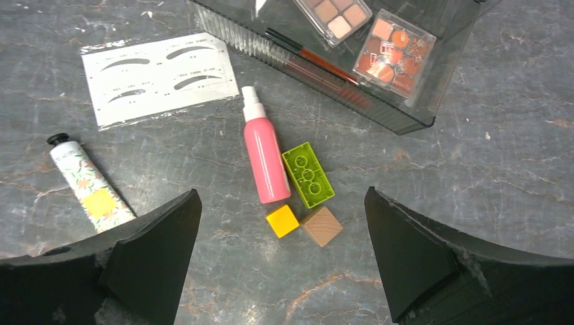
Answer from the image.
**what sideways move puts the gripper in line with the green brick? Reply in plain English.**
Relative to the jaws, the side-to-side position of the green brick is 2.6 centimetres to the right.

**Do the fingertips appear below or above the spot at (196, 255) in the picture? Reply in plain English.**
The fingertips appear above the spot at (196, 255) in the picture.

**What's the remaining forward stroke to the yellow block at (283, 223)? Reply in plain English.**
The yellow block at (283, 223) lies ahead of the gripper tips, along the gripper axis, by 5.9 centimetres.

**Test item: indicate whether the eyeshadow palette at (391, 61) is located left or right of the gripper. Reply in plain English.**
For alignment with the eyeshadow palette at (391, 61), the direction of travel is right.

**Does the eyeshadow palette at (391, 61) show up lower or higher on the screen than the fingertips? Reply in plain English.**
In the camera image, the eyeshadow palette at (391, 61) appears higher than the fingertips.

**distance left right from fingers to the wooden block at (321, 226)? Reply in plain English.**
With respect to the gripper tips, the lateral displacement of the wooden block at (321, 226) is 3.8 centimetres to the right.

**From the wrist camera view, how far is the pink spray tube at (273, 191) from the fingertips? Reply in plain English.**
The gap from the gripper tips to the pink spray tube is around 14.4 centimetres.

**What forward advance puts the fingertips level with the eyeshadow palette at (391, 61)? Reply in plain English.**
The along-axis distance from the fingertips to the eyeshadow palette at (391, 61) works out to 18.4 centimetres.

